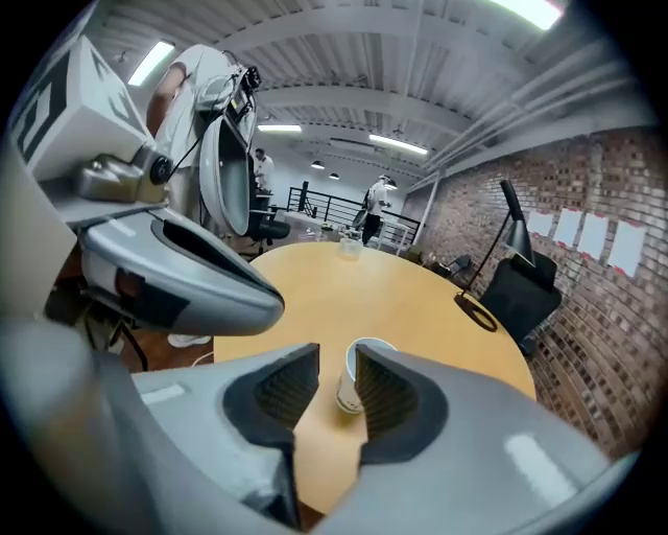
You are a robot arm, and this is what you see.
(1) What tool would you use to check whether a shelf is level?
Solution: A spirit level.
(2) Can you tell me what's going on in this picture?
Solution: A gripper's open jaws are around a pale paper cup on a rounded wooden table, in a workspace with a brick wall, a black desk lamp and a few people in the background.
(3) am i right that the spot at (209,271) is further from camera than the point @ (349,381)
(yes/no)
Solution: No
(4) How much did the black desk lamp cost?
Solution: Can't tell from a photo.
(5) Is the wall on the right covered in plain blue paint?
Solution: No, it's a brick wall with some sheets of paper on it.
